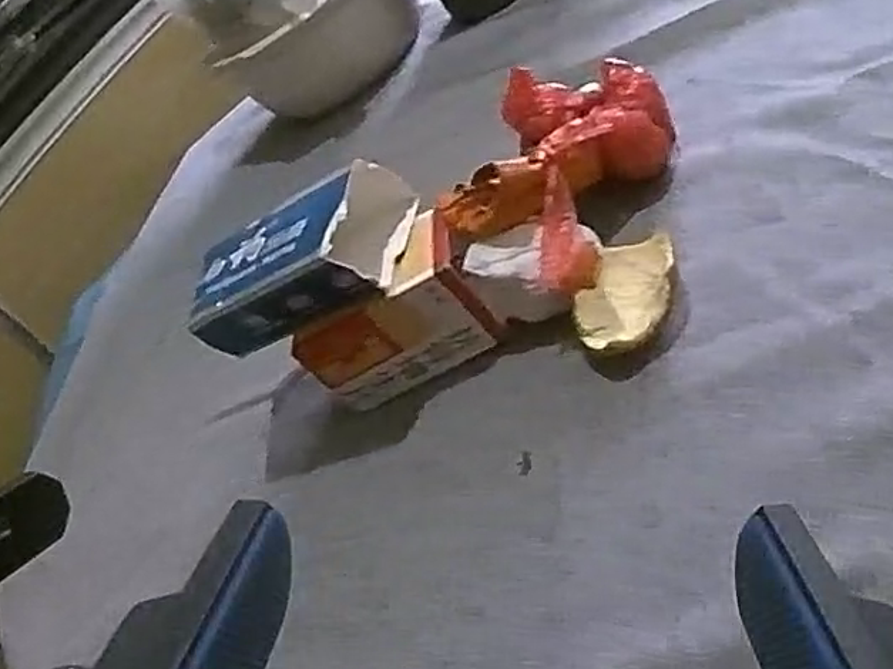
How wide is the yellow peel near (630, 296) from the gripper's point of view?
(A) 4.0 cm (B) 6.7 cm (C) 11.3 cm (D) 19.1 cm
(A)
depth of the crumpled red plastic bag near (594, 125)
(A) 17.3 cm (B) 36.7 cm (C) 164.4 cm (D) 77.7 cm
(B)
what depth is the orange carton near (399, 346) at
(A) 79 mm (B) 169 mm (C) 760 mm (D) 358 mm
(D)
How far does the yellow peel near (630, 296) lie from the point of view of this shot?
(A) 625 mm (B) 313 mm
(B)
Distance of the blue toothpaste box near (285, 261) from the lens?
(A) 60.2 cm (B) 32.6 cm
(B)
